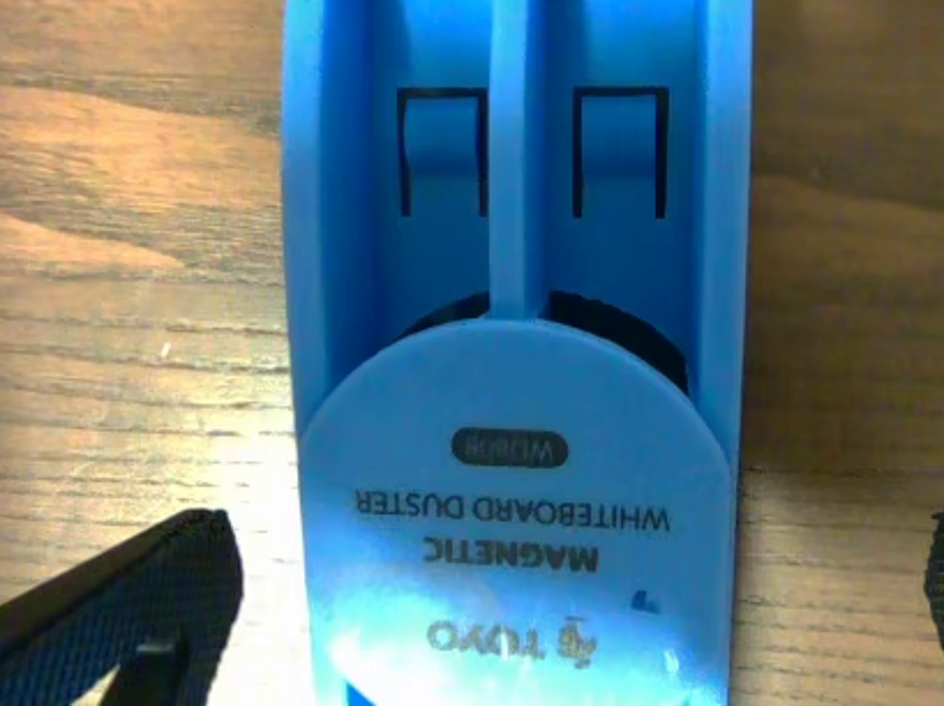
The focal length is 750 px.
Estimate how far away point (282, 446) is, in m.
0.115
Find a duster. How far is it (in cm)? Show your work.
Location: (515, 222)
Edge pixels: (287, 303), (744, 303)
Span in the image = 744 - 287 = 457 px
Physical span ≈ 5.1 cm
Depth = focal length × physical span / span in the image = 750 × 5.1 / 457 = 8.4 cm
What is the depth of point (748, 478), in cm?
10.9
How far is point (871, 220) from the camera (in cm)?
10.2
